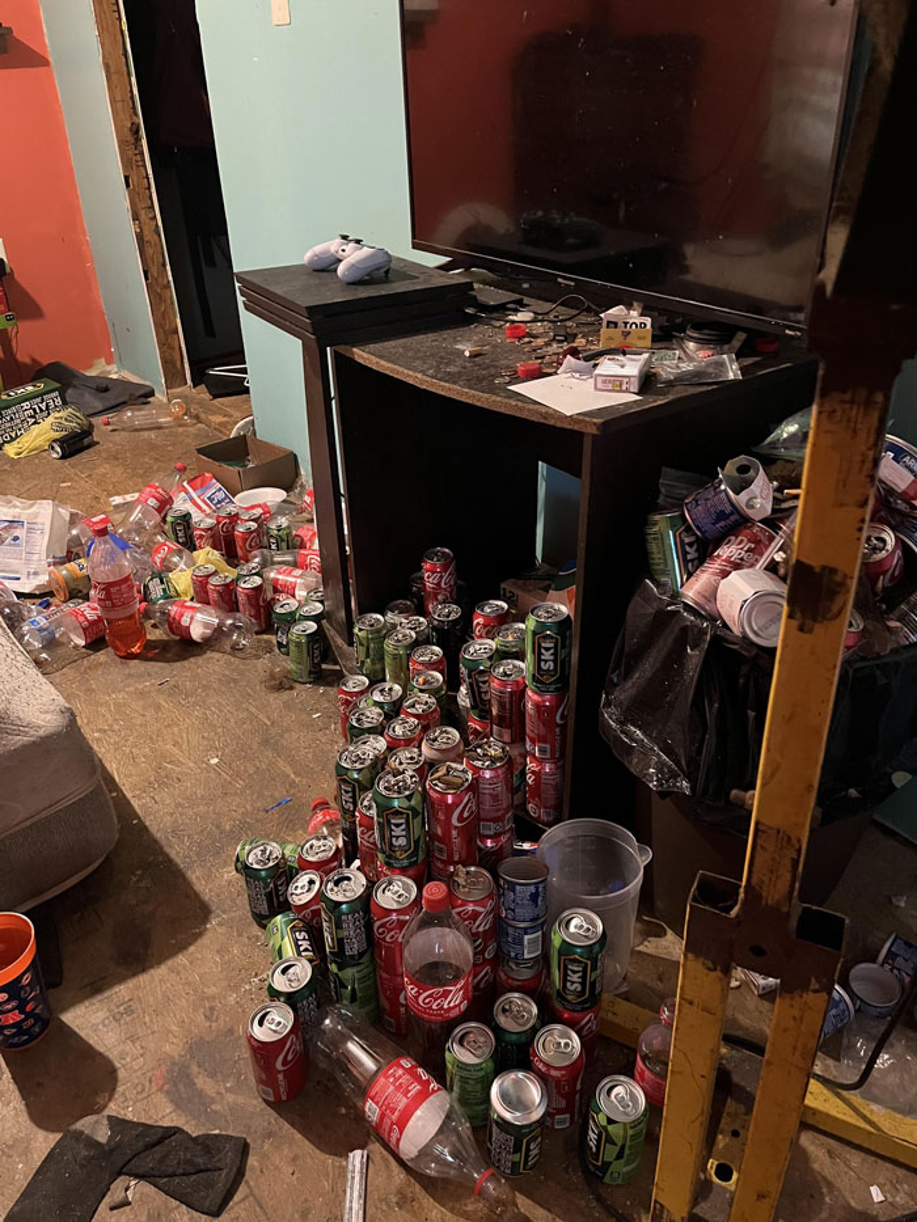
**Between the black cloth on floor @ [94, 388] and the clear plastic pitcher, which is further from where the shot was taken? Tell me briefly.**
The black cloth on floor is farther.

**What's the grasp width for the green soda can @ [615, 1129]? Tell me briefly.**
It measures about 6 centimetres.

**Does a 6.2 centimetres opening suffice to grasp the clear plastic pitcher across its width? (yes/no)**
no

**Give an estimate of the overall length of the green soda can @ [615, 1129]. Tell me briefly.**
My estimate is 11 centimetres.

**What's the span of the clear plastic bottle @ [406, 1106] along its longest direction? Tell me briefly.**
Around 30 centimetres long.

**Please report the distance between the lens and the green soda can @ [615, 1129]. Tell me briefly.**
127 centimetres.

